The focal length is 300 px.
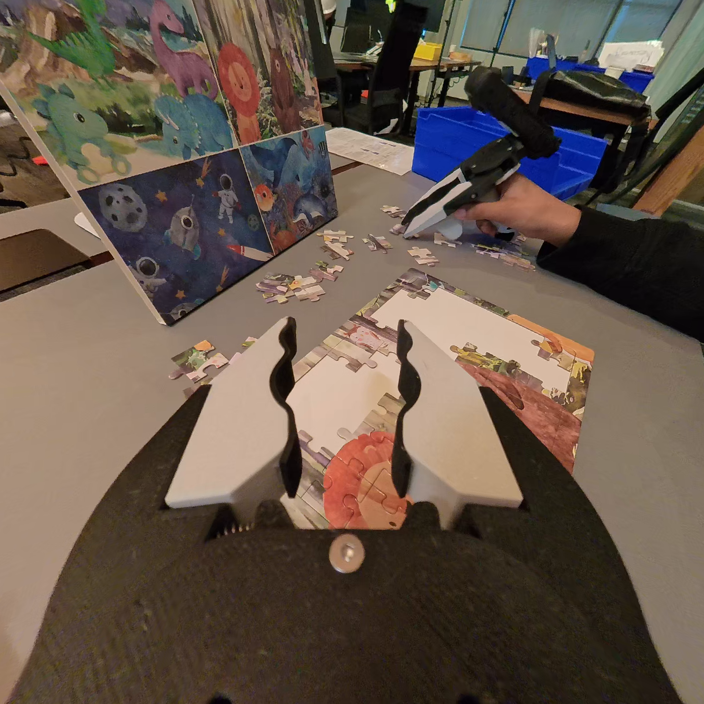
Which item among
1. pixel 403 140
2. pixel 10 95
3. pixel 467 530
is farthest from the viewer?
pixel 403 140

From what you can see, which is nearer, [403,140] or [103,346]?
[103,346]

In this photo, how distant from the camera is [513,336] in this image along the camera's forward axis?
12.06 inches

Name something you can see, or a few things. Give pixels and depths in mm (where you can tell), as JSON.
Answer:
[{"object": "tilted picture board", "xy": [183, 152], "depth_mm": 245}, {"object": "blue bin", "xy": [476, 140]}, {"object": "puzzle tray", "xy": [438, 327], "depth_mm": 304}, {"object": "paper sheet", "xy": [369, 150], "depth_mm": 699}]

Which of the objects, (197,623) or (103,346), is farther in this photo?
(103,346)

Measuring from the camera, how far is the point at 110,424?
0.20 meters

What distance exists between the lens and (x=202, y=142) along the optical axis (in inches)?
10.12

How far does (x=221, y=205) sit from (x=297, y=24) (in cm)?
21.8

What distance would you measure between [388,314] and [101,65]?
0.28m

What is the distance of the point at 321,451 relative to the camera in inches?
8.05

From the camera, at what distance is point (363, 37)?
315.2cm

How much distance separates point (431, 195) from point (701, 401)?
367 millimetres

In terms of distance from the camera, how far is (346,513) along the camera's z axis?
7.07 inches

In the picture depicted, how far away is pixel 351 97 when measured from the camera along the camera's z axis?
91.61 inches

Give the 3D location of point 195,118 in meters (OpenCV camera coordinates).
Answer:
(-0.132, -0.196, 0.248)

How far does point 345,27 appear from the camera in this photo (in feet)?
10.62

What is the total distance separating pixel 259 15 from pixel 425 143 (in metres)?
0.39

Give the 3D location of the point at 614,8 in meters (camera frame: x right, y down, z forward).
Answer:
(3.706, -4.849, 4.167)
